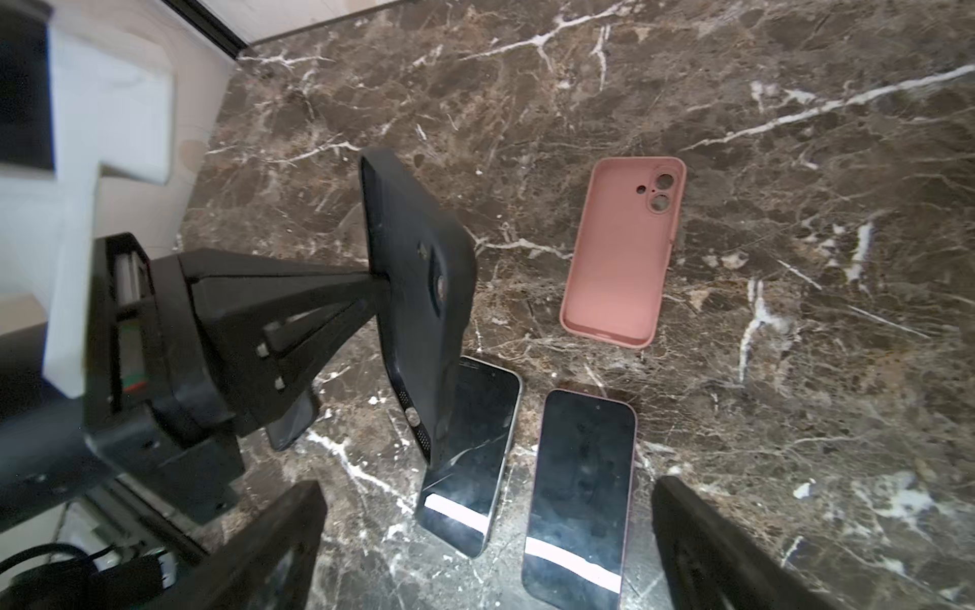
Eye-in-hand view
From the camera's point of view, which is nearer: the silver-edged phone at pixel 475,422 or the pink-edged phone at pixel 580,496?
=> The pink-edged phone.
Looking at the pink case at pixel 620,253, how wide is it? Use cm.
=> About 8 cm.
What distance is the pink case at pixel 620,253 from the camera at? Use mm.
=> About 287 mm.
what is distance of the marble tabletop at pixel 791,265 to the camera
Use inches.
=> About 10 in.
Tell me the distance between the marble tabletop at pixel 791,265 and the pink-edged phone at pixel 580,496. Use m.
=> About 0.22 m.
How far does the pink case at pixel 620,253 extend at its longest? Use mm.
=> About 152 mm.
